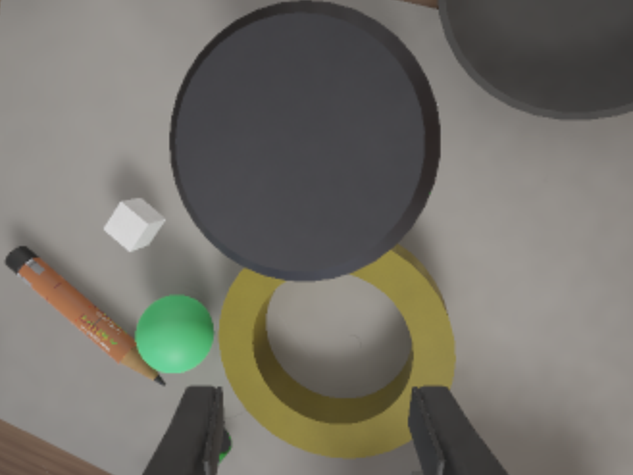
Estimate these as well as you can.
nearer the camera, pixel 93,347 or the ball @ 174,333: the ball @ 174,333
the can @ 304,141/the cube @ 133,224 farther from lens: the cube
the marker @ 79,310 depth (from camera): 25.5 centimeters
pixel 593,260 distance to camera: 21.7 centimeters
measured distance the cube @ 133,224 to pixel 54,325: 10.1 centimeters
closer to viewer pixel 183,152 vs pixel 108,343: pixel 183,152
